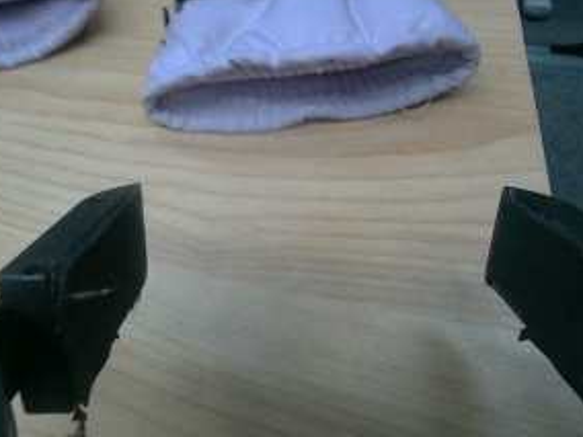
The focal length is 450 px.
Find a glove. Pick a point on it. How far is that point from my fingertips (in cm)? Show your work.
Where the fingertips would meet: pixel (307, 216), depth ≈ 11.2 cm
Glove: pixel (313, 35), depth ≈ 14.8 cm
Forward = object depth − fingertip depth = 14.8 − 11.2 = 3.6 cm
Right of the fingertips ≈ 0.5 cm
Down from the fingertips ≈ -5.8 cm
Straight-line distance = √(forward² + right² + down²) = √(3.6² + 0.5² + (-5.8)²) = 6.8 cm
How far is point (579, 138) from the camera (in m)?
1.017
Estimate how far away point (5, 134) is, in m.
0.180
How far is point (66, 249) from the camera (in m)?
0.068
